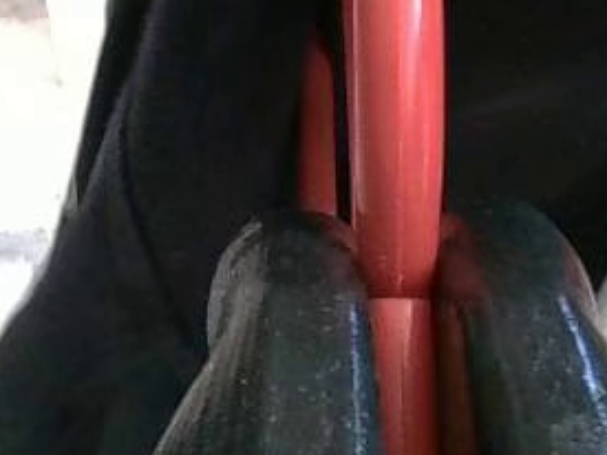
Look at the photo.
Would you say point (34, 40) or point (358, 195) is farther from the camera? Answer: point (34, 40)
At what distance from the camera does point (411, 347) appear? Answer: 3.2 inches
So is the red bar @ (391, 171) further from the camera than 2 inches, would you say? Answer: yes
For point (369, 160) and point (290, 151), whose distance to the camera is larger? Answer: point (290, 151)
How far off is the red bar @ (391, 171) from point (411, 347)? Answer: 0.7 inches
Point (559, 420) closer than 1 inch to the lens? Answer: no
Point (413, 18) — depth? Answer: 3.4 inches
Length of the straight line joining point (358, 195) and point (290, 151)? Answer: 1.6 inches
